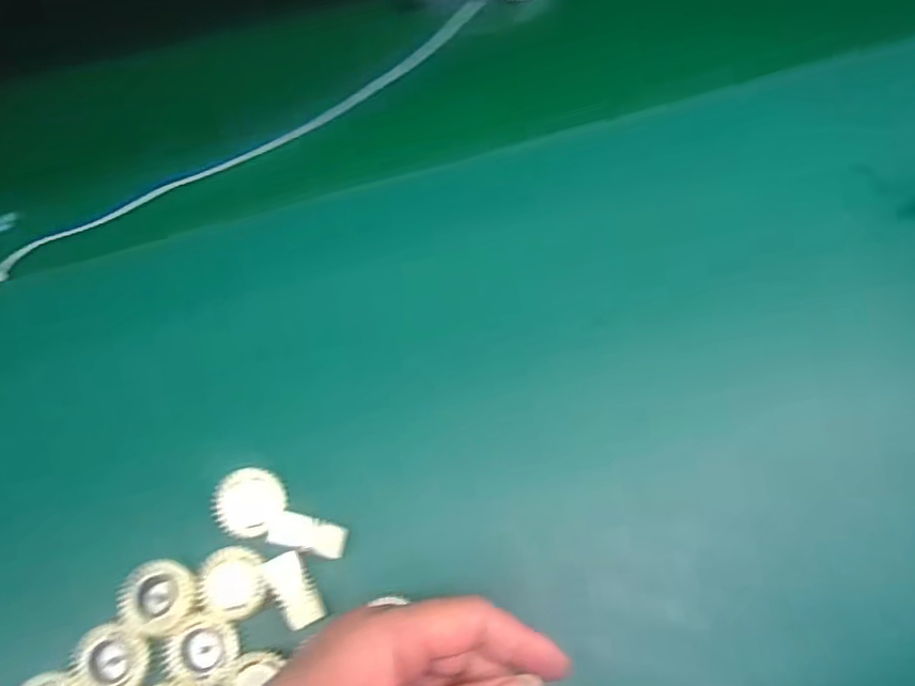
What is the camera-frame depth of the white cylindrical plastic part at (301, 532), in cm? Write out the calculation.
Opposite edges: (269, 524), (346, 545)
Actual size across the line of sight: about 3.6 cm
Size in pixels = sqrt((346 - 269)^2 + (545 - 524)^2) = 80 px
Focal length: about 670 px
Distance from the camera = focal length * actual size / size in pixels = 670 * 3.6 / 80 = 30.1 cm
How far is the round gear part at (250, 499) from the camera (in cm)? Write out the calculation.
Opposite edges: (212, 503), (287, 503)
Actual size across the line of sight: about 3.5 cm
Size in pixels = 287 - 212 = 75 px
Distance from the camera = focal length * actual size / size in pixels = 670 * 3.5 / 75 = 31.3 cm
